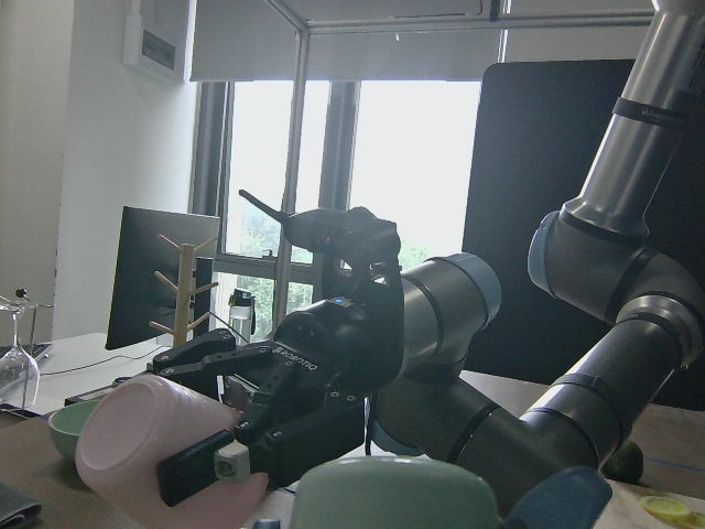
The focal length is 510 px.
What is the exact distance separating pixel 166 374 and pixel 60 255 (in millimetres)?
2441

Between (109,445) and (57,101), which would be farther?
(57,101)

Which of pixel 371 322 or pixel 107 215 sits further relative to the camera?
pixel 107 215

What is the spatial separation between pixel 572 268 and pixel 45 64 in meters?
2.592

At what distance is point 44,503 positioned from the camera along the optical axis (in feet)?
1.906

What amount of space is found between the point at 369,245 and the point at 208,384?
5.46 inches

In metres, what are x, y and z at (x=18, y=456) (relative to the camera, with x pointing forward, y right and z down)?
(0.681, -0.448, 0.253)

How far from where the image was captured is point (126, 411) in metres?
0.264

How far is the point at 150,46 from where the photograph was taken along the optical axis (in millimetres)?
2763

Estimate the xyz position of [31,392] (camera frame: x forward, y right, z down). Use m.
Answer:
(1.052, -0.662, 0.258)

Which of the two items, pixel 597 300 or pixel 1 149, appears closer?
pixel 597 300

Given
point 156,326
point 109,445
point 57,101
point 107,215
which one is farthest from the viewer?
point 107,215

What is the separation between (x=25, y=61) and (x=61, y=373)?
1.805 meters

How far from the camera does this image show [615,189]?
0.636m

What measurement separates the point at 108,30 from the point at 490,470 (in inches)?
112.53

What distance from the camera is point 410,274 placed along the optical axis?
1.352ft

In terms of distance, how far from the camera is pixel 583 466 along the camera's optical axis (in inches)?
14.72

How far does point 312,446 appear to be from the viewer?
26.7cm

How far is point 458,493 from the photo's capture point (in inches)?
5.15

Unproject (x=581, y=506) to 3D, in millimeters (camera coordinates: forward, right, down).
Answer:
(347, 155, 162)

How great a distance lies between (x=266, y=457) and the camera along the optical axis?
10.16 inches

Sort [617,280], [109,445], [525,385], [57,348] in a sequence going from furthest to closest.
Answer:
[57,348] > [525,385] > [617,280] > [109,445]

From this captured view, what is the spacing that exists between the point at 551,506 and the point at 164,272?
1151 millimetres
